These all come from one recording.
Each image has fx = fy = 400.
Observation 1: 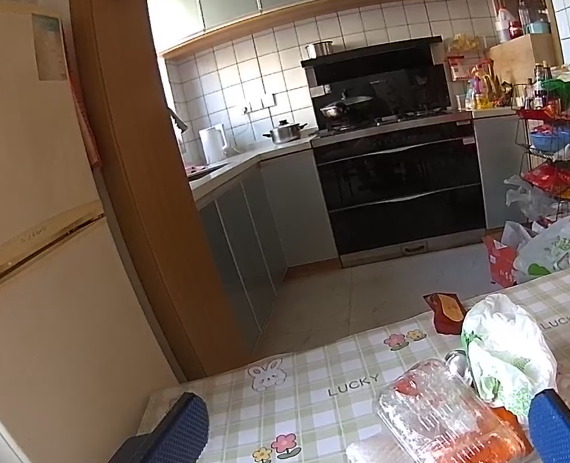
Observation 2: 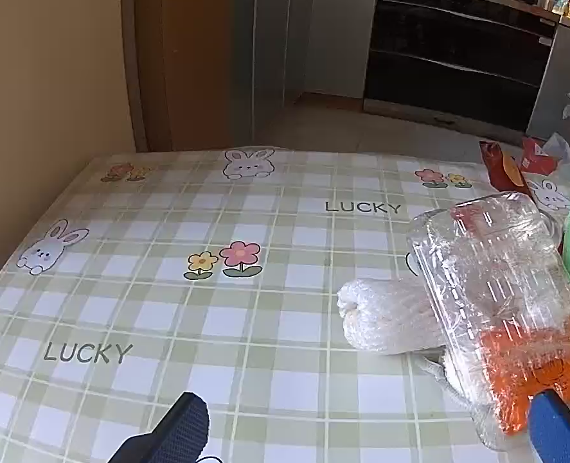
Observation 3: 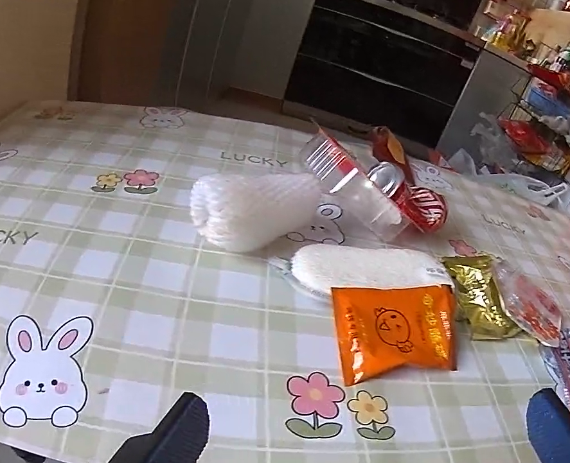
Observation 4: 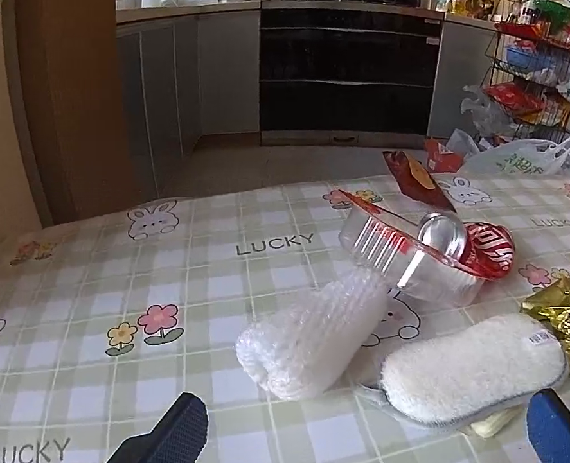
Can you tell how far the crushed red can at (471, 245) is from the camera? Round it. 0.3 m
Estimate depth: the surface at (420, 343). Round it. 0.3 m
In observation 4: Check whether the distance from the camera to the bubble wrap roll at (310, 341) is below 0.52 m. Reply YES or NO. YES
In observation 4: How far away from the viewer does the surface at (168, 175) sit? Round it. 1.6 m
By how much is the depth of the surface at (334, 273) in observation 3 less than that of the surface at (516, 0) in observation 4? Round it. 1.1 m
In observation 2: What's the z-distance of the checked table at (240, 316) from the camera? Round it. 0.3 m
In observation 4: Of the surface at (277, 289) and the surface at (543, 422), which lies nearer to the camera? the surface at (543, 422)
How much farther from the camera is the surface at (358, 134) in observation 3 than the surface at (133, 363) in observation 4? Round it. 1.9 m
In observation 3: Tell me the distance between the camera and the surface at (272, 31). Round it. 2.0 m
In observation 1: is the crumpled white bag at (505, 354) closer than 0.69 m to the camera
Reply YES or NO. YES
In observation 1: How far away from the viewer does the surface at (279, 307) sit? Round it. 2.1 m
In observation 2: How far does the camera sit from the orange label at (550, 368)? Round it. 0.2 m
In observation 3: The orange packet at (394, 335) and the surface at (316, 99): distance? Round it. 2.0 m
